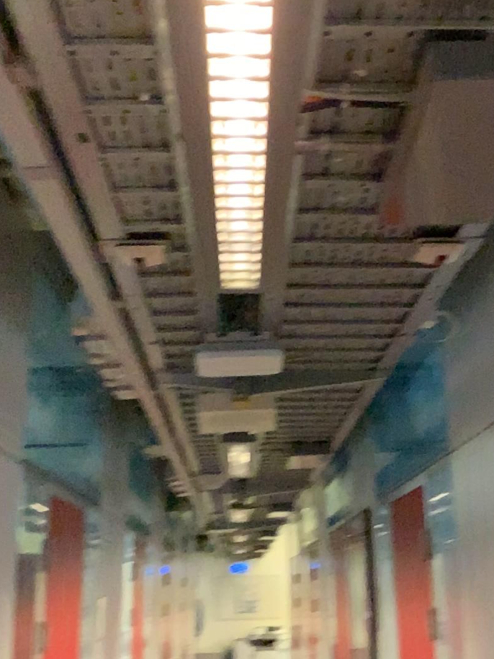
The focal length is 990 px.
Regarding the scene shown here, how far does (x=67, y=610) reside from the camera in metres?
4.17

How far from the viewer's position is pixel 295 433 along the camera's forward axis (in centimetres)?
400

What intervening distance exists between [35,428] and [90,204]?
74.1 inches

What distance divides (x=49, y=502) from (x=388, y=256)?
227 centimetres

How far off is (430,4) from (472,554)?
2529mm

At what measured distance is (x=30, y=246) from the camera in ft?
11.2

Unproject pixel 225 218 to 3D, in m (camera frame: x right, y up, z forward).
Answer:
(-0.03, 0.18, 1.60)

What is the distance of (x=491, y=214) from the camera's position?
1.65 m

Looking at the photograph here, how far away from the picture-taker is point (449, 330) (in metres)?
3.37

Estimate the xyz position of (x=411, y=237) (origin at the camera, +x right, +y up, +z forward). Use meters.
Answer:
(0.32, 0.18, 1.90)

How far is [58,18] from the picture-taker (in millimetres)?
1138

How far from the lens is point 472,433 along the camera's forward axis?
3235 millimetres

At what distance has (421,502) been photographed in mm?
4278

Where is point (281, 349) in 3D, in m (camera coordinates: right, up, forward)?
(0.09, -0.05, 2.66)

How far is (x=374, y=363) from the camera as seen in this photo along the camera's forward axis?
9.60ft
